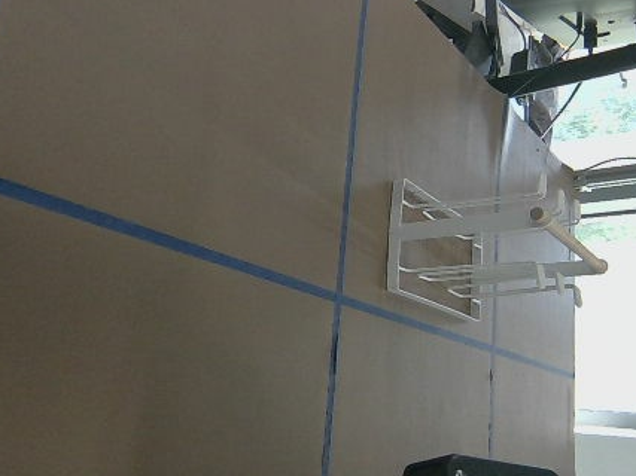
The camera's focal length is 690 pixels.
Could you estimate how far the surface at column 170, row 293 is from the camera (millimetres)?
512 mm.
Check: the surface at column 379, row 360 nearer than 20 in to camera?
No.
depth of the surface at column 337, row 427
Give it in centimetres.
67.4 cm.
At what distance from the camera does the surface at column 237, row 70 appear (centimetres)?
59.6 cm.
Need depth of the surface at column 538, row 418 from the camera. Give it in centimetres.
114.0 cm.
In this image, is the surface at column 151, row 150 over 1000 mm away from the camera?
No.
